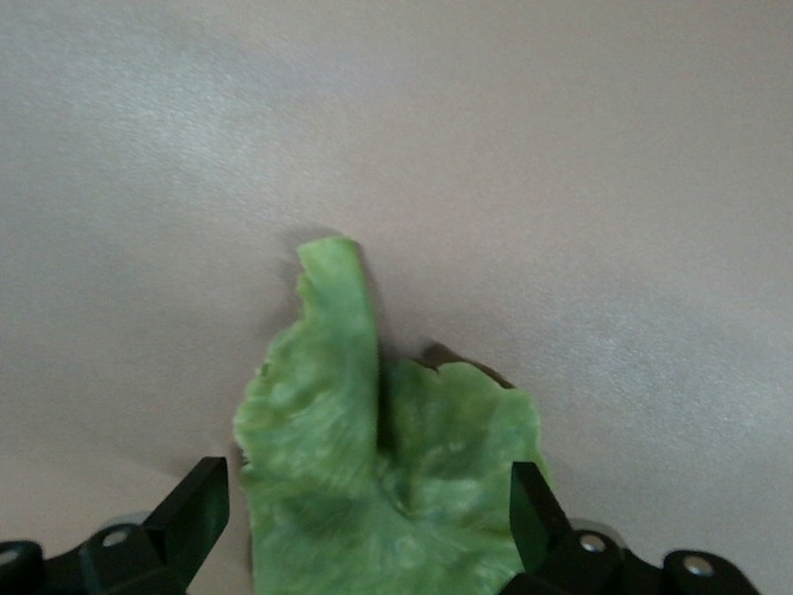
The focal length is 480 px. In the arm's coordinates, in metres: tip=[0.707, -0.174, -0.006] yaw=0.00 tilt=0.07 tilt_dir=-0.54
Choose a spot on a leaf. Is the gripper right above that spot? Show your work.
Leaf: at (383, 471)
Where the gripper would land: (370, 484)
Error right in the image: about 0.004 m
Error up in the image: about 0.008 m
Image right, in the arm's axes = (cos(yaw), sin(yaw)) = (cos(0.00), sin(0.00)) = (1.000, 0.000)
Image up, in the arm's axes = (-sin(yaw), cos(yaw)) = (0.000, 1.000)
Move = error right * image right + error up * image up = 0.004 * (1.000, 0.000) + 0.008 * (0.000, 1.000) = (0.004, 0.008) m
Goal = tip + move = (0.707, -0.174) + (0.004, 0.008) = (0.711, -0.166) m
Distance to move = sqrt(0.004^2 + 0.008^2) = 0.009 m
Lined up (within 0.02 m)? 0.009 < 0.02, so yes
